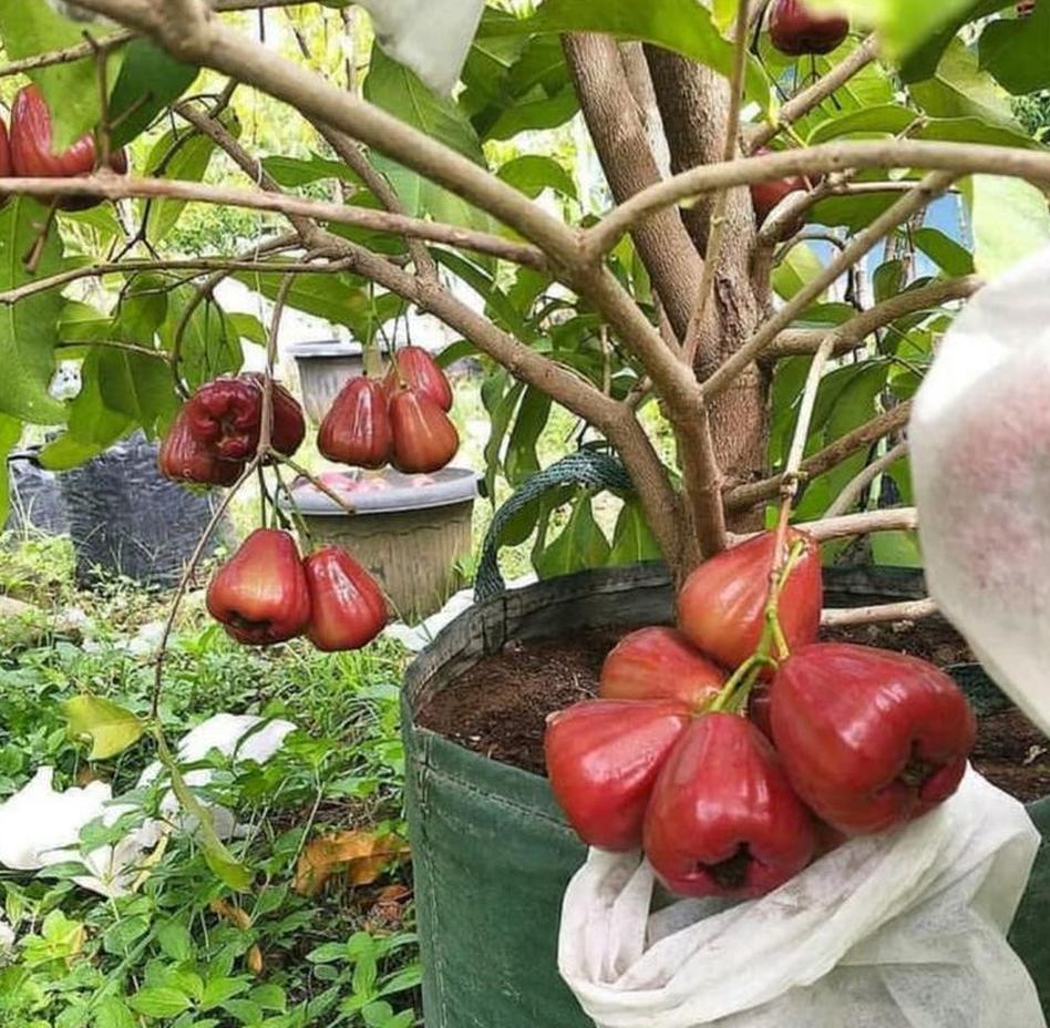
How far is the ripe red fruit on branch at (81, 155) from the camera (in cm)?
66.2
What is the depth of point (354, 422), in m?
0.990
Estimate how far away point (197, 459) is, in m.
0.944
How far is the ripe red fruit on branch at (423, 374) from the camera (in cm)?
102.1
